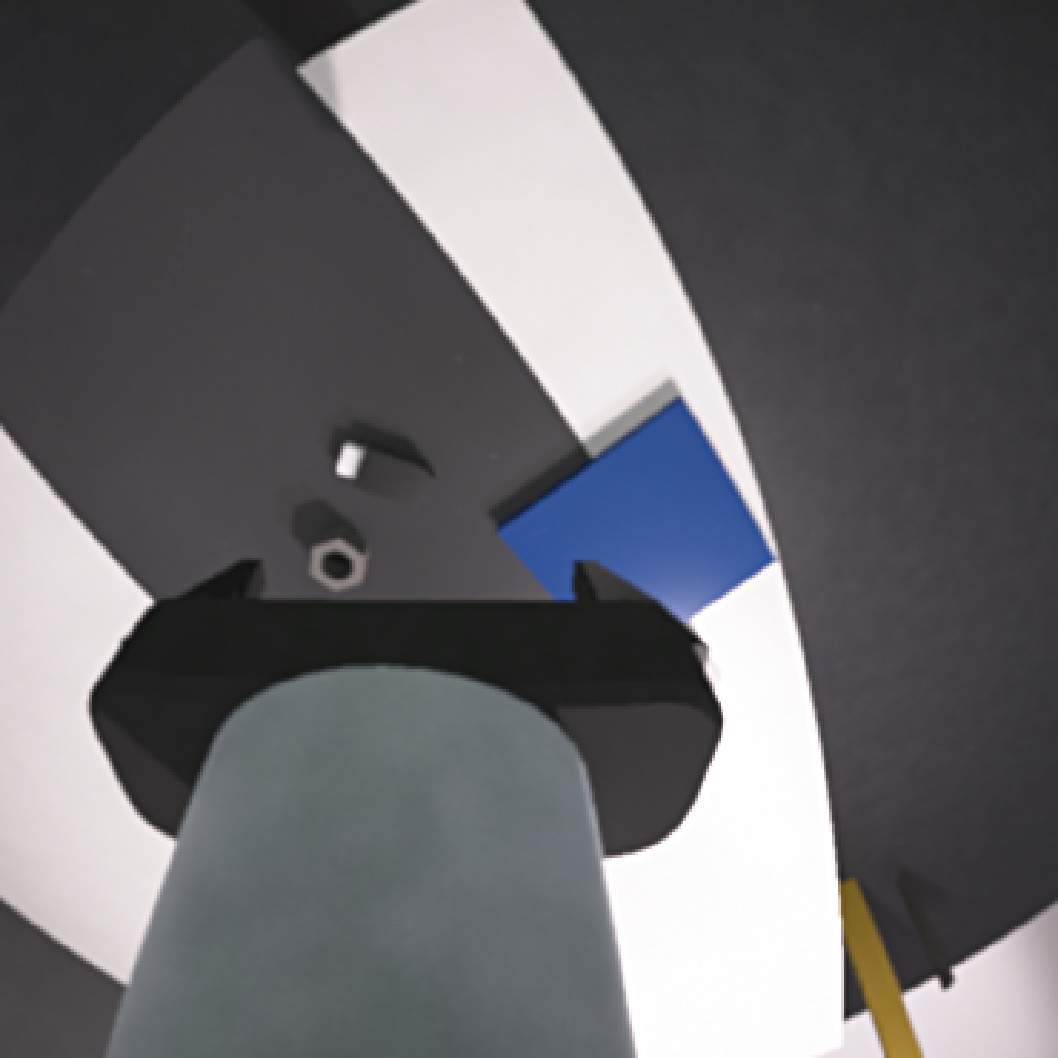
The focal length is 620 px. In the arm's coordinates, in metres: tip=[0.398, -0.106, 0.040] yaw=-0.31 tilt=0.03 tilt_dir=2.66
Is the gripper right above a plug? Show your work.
Plug: pixel (387, 473)
Spot straight below the gripper: (435, 447)
Offset right in the picture ≈ -0.021 m
Offset up in the picture ≈ -0.009 m
Picture right, in the arm's axes = (cos(yaw), sin(yaw)) = (cos(-0.31), sin(-0.31)) = (0.952, -0.305)
Picture up, in the arm's axes = (-sin(yaw), cos(yaw)) = (0.305, 0.952)
Move = offset right · picture right + offset up · picture up = -0.021 · (0.952, -0.305) + (-0.009) · (0.305, 0.952) = (-0.023, -0.002) m
Goal = tip + move = (0.398, -0.106) + (-0.023, -0.002) = (0.375, -0.108) m
Length of the move = √((-0.023)² + (-0.002)²) = 0.023 m
Lined up (within 0.02 m)? 0.023 ≥ 0.02, so no
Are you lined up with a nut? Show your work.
Nut: pixel (330, 567)
Spot straight below the gripper: (435, 447)
Offset right in the picture ≈ -0.053 m
Offset up in the picture ≈ -0.062 m
Picture right, in the arm's axes = (cos(yaw), sin(yaw)) = (cos(-0.31), sin(-0.31)) = (0.952, -0.305)
Picture up, in the arm's axes = (-sin(yaw), cos(yaw)) = (0.305, 0.952)
Move = offset right · picture right + offset up · picture up = -0.053 · (0.952, -0.305) + (-0.062) · (0.305, 0.952) = (-0.069, -0.043) m
Goal = tip + move = (0.398, -0.106) + (-0.069, -0.043) = (0.329, -0.149) m
Length of the move = √((-0.069)² + (-0.043)²) = 0.081 m
Lined up (within 0.02 m)? 0.081 ≥ 0.02, so no
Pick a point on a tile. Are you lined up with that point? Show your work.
Tile: pixel (647, 518)
Spot straight below the gripper: (435, 447)
Offset right in the picture ≈ 0.101 m
Offset up in the picture ≈ -0.031 m
Picture right, in the arm's axes = (cos(yaw), sin(yaw)) = (cos(-0.31), sin(-0.31)) = (0.952, -0.305)
Picture up, in the arm's axes = (-sin(yaw), cos(yaw)) = (0.305, 0.952)
Move = offset right · picture right + offset up · picture up = 0.101 · (0.952, -0.305) + (-0.031) · (0.305, 0.952) = (0.087, -0.060) m
Goal = tip + move = (0.398, -0.106) + (0.087, -0.060) = (0.485, -0.166) m
Length of the move = √(0.087² + (-0.060)²) = 0.106 m
Lined up (within 0.02 m)? 0.106 ≥ 0.02, so no
